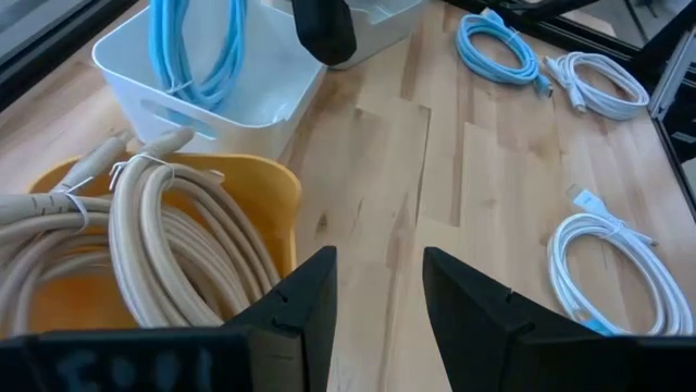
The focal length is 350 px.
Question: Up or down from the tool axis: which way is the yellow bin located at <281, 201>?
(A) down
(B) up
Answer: A

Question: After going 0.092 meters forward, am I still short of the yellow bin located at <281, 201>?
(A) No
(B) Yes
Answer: B

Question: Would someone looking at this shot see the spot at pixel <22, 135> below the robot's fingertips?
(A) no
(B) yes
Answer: A

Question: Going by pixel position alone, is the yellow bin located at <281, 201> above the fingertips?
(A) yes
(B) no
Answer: A

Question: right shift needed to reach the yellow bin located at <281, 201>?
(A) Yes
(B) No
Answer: B

